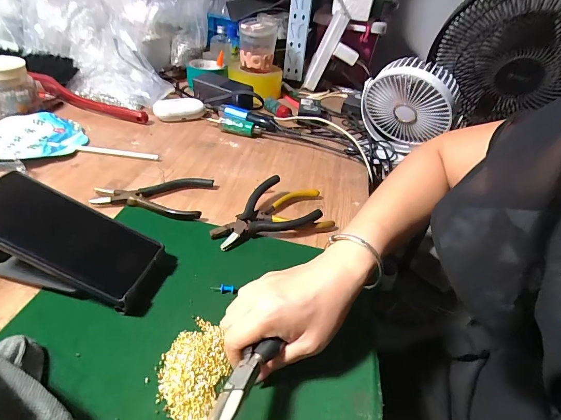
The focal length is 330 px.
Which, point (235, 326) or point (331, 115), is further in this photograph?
point (331, 115)

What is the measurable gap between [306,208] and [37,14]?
0.681 metres

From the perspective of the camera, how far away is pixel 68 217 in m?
0.312

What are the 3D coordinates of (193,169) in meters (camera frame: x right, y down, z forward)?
(-0.127, -0.060, 0.482)

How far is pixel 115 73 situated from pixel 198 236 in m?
0.437

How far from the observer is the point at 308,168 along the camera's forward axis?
1.731 feet

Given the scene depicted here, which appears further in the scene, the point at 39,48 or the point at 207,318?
the point at 39,48

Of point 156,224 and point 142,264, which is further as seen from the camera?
point 156,224

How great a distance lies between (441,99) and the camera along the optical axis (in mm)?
493

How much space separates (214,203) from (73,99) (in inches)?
15.66

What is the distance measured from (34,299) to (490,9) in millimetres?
904

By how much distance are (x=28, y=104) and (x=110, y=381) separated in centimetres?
51.5

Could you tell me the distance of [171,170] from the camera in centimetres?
47.9

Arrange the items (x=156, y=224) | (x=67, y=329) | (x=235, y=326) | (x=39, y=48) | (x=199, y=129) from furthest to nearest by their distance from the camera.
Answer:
(x=39, y=48), (x=199, y=129), (x=156, y=224), (x=67, y=329), (x=235, y=326)

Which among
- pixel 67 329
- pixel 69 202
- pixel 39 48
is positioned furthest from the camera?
pixel 39 48

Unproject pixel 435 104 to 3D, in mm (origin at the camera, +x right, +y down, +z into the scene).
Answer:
(239, -163, 506)

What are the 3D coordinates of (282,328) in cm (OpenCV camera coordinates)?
(0.1, 8.5, 23.5)

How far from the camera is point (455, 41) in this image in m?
0.779

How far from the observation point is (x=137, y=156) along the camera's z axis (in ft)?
1.622

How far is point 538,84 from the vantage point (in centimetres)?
71.4

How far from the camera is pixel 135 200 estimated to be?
1.327 feet

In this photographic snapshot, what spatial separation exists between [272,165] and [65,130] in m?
0.340

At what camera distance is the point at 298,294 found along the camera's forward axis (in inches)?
9.54
